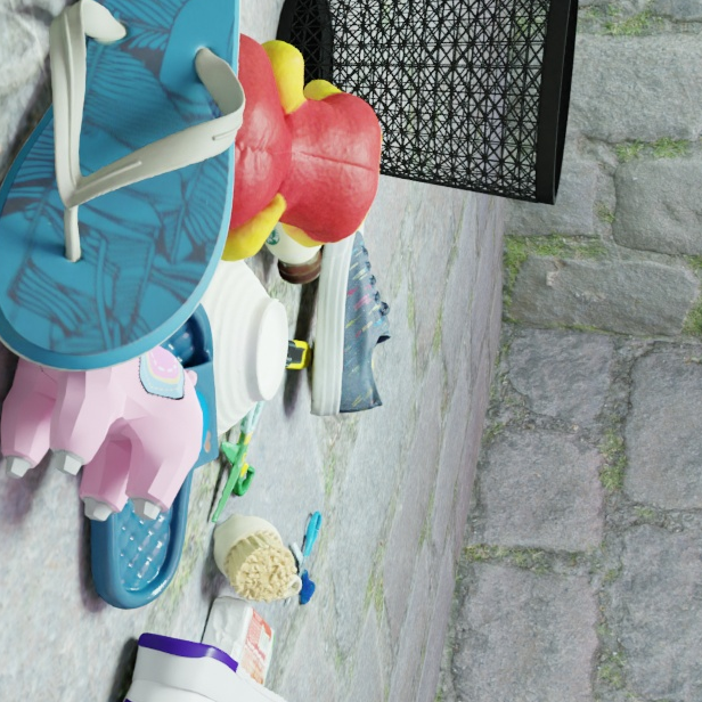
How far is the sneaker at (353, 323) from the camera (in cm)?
108.3
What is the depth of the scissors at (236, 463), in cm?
89.2
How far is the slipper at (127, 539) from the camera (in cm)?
66.0
